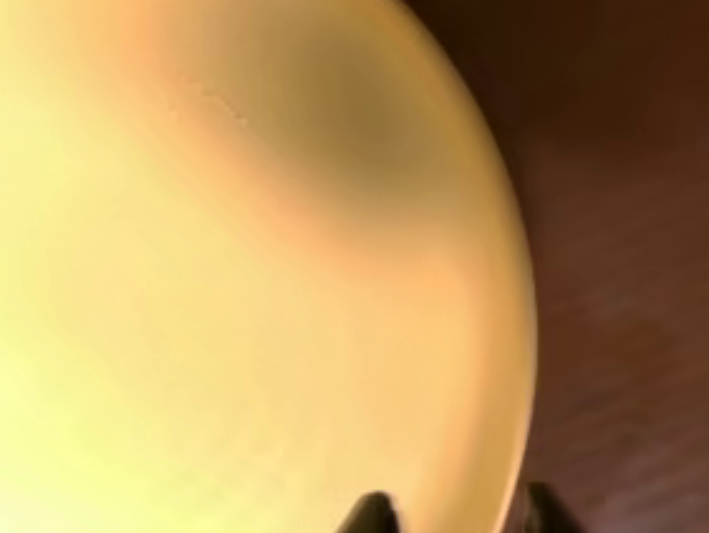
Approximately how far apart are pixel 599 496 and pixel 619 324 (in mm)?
41

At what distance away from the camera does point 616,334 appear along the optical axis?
183mm

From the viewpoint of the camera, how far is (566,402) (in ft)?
0.61

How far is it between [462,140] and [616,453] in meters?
0.08

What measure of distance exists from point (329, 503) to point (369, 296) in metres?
0.05

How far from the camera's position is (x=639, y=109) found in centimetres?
17.6

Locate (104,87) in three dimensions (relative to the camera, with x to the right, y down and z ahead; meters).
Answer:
(-0.052, -0.038, 0.178)

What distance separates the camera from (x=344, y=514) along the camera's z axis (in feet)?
0.61

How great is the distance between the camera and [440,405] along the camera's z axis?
18.2 centimetres

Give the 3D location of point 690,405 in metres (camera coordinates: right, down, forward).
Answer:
(0.078, 0.032, 0.184)

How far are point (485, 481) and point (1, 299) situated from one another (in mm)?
113

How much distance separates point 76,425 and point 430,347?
0.264 feet

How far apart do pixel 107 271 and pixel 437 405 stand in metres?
0.08

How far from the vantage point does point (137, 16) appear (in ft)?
0.57

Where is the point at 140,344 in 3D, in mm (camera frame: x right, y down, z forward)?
(-46, 17, 186)

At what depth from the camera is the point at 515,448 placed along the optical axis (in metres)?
0.18

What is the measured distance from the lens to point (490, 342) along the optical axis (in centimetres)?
17.9

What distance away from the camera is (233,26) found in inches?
6.87
